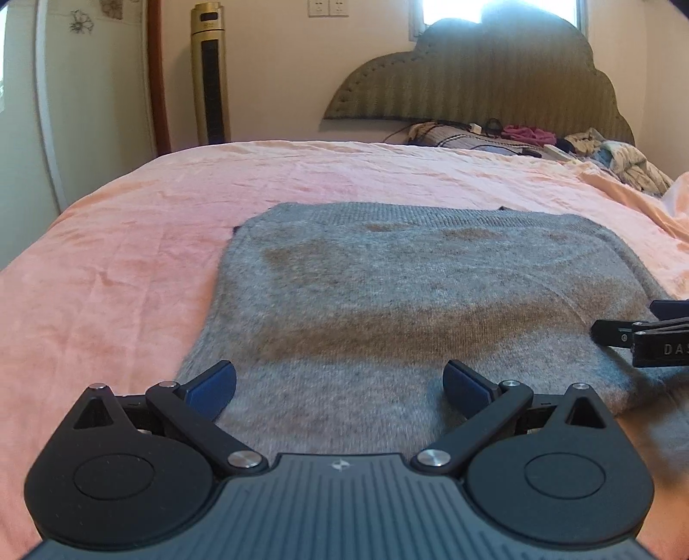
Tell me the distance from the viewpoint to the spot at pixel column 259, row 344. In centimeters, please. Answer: ~16.7 cm.
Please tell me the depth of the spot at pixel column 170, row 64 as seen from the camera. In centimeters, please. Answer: ~100.9 cm.
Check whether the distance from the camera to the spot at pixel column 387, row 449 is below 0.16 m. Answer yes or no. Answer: Yes.
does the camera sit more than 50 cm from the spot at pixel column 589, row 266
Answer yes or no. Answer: No.
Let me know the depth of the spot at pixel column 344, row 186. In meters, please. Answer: ~0.404 m.
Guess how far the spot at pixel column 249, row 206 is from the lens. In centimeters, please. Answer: ~34.5 cm.
